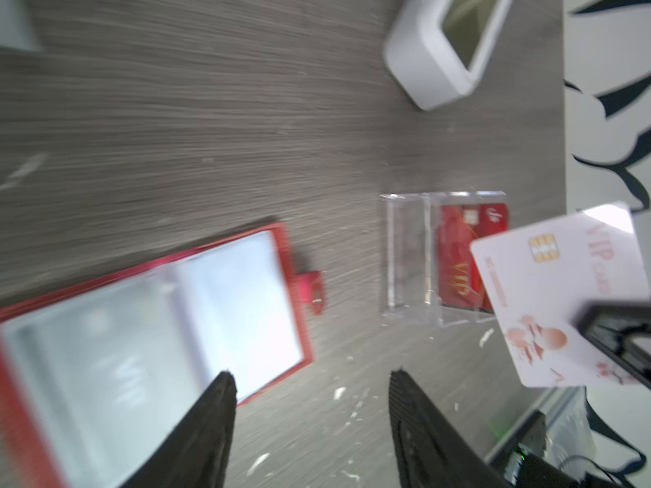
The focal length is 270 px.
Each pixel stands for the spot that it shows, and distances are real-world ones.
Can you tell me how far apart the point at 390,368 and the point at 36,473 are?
244 mm

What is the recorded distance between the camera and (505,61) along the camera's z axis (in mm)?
366

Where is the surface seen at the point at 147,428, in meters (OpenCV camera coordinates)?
(-0.098, 0.095, 0.144)

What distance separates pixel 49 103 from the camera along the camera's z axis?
116 millimetres

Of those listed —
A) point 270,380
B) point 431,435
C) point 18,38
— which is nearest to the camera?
point 431,435

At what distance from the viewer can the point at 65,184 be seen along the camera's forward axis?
0.121 m

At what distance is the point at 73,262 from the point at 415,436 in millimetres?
160

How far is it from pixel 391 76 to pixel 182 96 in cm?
18.2

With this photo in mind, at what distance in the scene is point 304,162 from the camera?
19.8cm

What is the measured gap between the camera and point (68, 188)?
0.122 metres

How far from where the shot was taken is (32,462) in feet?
0.388

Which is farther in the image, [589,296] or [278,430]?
[278,430]

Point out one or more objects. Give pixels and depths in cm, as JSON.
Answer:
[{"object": "red credit card", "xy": [459, 258], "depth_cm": 24.4}, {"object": "white box", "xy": [434, 55], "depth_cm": 21.4}, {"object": "whitish-pink VIP credit card", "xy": [561, 295], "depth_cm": 13.1}]

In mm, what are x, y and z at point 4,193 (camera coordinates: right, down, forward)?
(-143, -21, 109)

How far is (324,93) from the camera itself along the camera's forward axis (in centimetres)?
20.6

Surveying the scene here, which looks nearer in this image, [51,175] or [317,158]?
[51,175]

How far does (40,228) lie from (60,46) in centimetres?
8.1

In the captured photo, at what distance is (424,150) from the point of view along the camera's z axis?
0.278m
